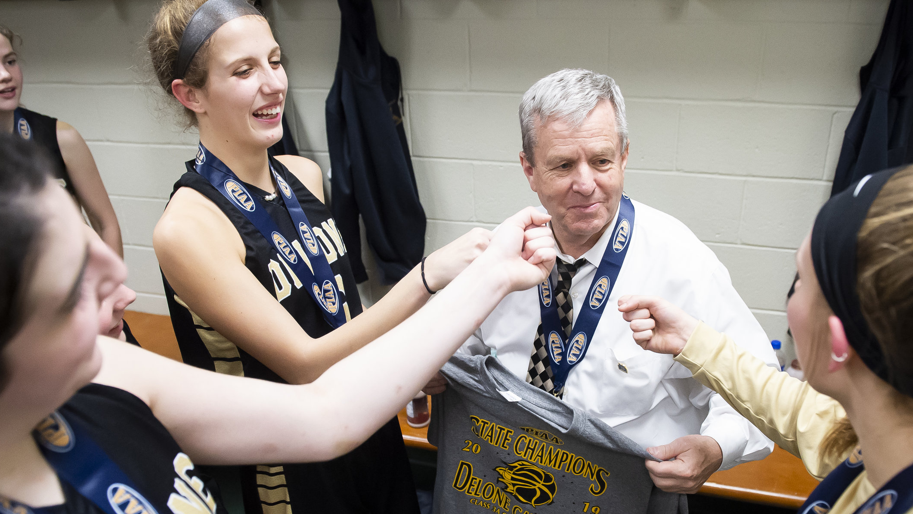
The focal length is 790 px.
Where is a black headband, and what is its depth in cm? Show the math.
Pixel: (844, 280)
Opposite edges: (834, 196), (909, 397)
Apparent span = √((909 - 834)² + (397 - 196)²) = 215 px
Actual span ≈ 19.5 cm
Distance = focal length × actual span / apparent span = 790 × 19.5 / 215 = 71.7 cm
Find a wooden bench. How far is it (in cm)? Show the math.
Pixel: (728, 484)
Opposite edges: (131, 328), (809, 494)
Apparent span = √((809 - 131)² + (494 - 328)²) = 698 px
Actual span ≈ 150.4 cm
Distance = focal length × actual span / apparent span = 790 × 150.4 / 698 = 170.2 cm
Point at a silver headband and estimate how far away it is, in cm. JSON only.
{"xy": [208, 26], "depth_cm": 117.9}
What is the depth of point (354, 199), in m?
2.075
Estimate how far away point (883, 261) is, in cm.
67.1
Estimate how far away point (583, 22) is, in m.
1.826
